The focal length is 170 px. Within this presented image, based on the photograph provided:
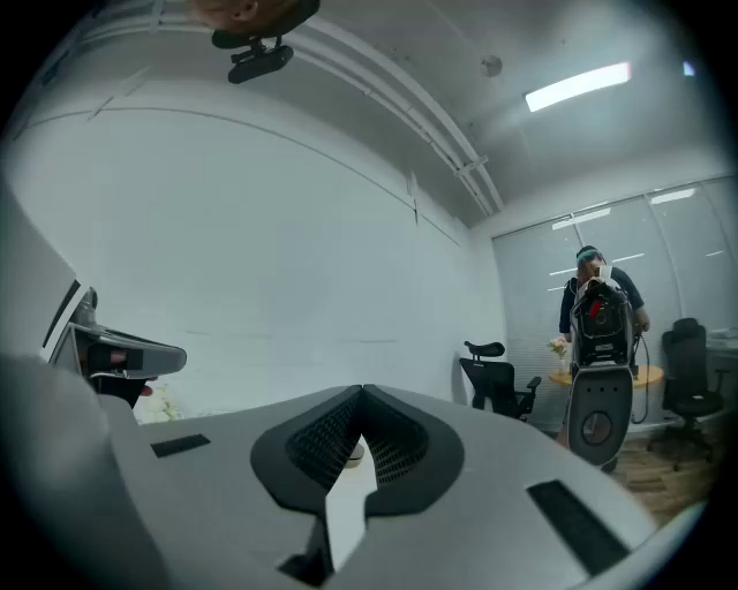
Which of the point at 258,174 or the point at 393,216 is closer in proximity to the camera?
the point at 258,174

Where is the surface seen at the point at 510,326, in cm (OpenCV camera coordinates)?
(175.1, 33.3, 175.1)

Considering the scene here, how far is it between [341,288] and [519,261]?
2.22m

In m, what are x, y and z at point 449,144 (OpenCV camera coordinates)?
(0.722, -1.339, 1.132)

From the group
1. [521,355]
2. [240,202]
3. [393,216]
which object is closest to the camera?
[240,202]

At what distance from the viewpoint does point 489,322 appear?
1.93m

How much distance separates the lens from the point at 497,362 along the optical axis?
108.6 cm

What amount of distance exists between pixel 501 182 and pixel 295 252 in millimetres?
2803

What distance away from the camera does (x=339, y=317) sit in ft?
2.60

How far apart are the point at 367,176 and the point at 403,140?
1102mm

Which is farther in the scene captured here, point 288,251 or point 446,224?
point 446,224

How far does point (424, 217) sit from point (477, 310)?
134.5 centimetres

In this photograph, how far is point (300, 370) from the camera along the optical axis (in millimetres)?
649

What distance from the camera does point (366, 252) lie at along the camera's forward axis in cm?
94.5

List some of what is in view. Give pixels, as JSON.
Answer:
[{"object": "strip light", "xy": [577, 87]}]

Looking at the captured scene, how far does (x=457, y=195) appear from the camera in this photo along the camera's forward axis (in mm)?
2232

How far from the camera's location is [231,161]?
53.9 centimetres

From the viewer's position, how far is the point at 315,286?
2.427ft
